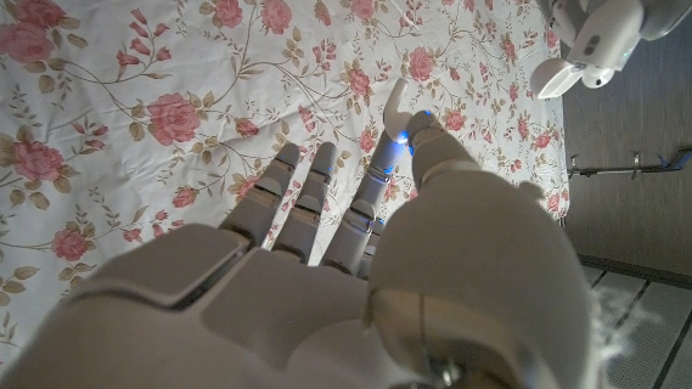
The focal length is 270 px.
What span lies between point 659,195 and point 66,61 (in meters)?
2.332

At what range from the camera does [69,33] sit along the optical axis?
438mm

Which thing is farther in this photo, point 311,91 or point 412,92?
point 412,92

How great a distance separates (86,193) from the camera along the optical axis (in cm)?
46.5

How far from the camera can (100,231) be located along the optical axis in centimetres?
47.4

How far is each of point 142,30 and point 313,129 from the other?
0.325 metres

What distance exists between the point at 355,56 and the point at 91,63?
0.480m

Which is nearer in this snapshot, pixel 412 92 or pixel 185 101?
pixel 185 101

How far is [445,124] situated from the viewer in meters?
0.776

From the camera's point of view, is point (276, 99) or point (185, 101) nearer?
point (185, 101)

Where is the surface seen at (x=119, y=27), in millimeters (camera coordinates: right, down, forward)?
(-367, -250, 461)

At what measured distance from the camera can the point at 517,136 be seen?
0.913m

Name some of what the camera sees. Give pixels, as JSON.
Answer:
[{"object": "small white AirPod", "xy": [395, 102]}]

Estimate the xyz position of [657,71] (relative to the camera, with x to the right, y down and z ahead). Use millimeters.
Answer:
(1540, -563, 1296)

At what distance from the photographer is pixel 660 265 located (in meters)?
1.466

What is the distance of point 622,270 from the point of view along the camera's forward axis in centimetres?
160.4

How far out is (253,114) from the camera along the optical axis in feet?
1.846

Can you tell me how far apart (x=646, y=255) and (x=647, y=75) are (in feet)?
3.066
